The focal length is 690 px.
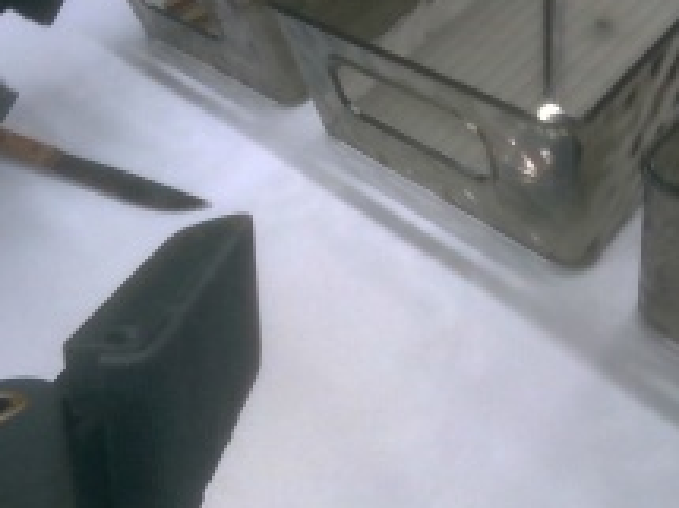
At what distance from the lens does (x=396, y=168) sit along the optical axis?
0.989 feet

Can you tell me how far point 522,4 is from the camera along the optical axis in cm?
35.0

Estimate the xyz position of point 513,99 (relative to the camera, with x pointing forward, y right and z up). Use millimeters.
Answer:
(310, 81, 72)

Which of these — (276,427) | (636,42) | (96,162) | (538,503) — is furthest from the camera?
(96,162)

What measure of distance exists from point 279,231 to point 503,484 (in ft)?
0.47

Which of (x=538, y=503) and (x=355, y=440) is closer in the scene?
(x=538, y=503)

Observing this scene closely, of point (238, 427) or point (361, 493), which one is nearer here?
point (361, 493)

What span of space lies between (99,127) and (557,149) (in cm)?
27.5

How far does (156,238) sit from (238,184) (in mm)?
44

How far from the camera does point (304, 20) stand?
0.26 m

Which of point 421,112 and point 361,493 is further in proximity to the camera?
point 421,112

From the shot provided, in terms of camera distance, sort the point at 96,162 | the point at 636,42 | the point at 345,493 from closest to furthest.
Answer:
the point at 345,493 < the point at 636,42 < the point at 96,162

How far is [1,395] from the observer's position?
69mm

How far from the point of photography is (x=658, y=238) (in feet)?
0.62

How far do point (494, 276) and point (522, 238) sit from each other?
18 millimetres

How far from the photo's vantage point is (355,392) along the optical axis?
0.25 meters

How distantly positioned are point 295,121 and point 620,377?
0.661 ft

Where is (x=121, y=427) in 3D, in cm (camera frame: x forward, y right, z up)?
(6.9, -2.0, -1.6)

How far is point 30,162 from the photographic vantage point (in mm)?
385

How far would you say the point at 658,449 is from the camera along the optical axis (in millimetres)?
206

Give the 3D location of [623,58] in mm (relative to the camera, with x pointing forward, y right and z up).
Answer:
(305, 134, 92)

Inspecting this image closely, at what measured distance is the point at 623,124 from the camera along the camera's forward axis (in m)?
0.21
